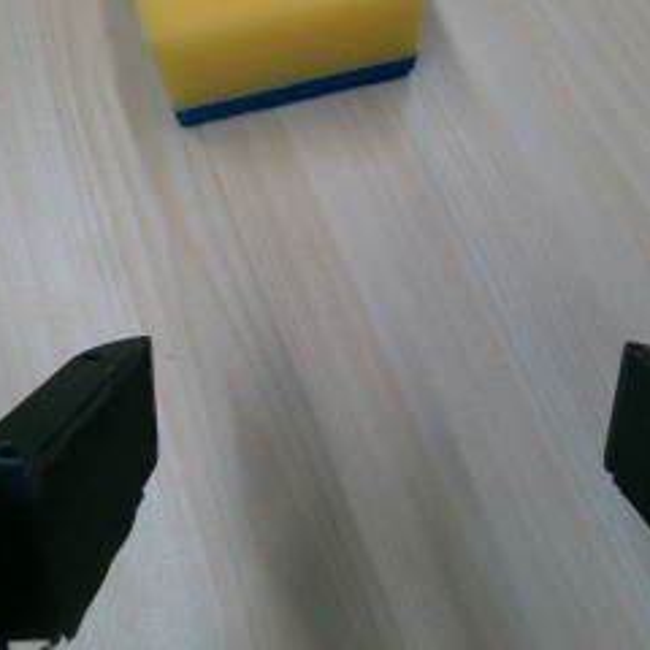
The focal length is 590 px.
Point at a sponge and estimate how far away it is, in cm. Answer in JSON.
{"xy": [250, 55], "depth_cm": 14.3}
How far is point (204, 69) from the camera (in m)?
0.143
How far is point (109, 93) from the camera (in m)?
0.168
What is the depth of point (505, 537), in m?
0.140
